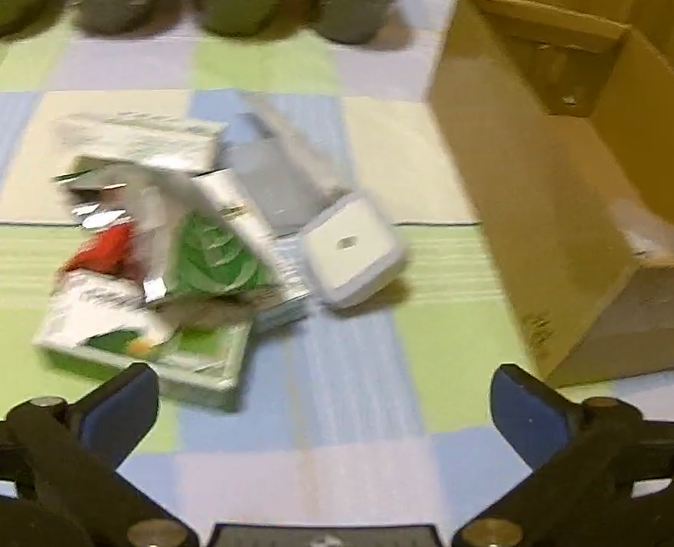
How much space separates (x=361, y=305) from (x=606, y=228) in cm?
17.2

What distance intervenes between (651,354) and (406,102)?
1.133ft

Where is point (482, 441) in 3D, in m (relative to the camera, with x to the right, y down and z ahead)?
(0.091, 0.105, 0.338)

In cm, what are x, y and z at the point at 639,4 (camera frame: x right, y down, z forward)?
(54.1, -46.5, 82.7)

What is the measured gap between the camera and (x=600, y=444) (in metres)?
0.085

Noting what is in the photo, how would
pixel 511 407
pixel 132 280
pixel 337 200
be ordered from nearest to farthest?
pixel 511 407 < pixel 132 280 < pixel 337 200

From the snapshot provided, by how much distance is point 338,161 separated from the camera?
0.484m

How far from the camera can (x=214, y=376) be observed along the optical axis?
30.2 cm

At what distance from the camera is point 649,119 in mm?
509

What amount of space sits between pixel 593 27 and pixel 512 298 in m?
0.322

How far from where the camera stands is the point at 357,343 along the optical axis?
1.219 feet

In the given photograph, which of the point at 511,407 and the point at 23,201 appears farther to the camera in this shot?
the point at 23,201

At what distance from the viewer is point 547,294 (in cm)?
35.9

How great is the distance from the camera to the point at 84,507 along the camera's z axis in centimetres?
6.6

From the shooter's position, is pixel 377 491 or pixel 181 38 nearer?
pixel 377 491

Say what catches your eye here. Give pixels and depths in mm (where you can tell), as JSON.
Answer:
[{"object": "small white square lidded box", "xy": [353, 255], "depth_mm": 368}, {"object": "clear plastic bag", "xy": [273, 174]}, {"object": "crumpled green foil wrapper", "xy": [215, 258], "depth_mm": 322}, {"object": "open cardboard box", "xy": [498, 151], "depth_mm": 417}]

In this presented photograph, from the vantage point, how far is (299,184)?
1.398ft

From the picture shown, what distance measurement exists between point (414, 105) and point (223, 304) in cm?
33.1
